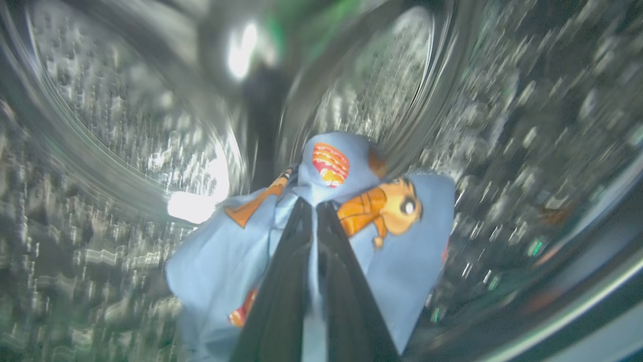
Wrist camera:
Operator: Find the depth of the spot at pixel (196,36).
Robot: About 22 cm from the camera.
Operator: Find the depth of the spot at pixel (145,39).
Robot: About 22 cm from the camera.
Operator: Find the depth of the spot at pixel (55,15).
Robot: About 18 cm from the camera.
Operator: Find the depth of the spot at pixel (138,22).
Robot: About 21 cm from the camera.
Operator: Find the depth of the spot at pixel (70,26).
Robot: About 19 cm from the camera.
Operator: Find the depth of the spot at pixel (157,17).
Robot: About 21 cm from the camera.
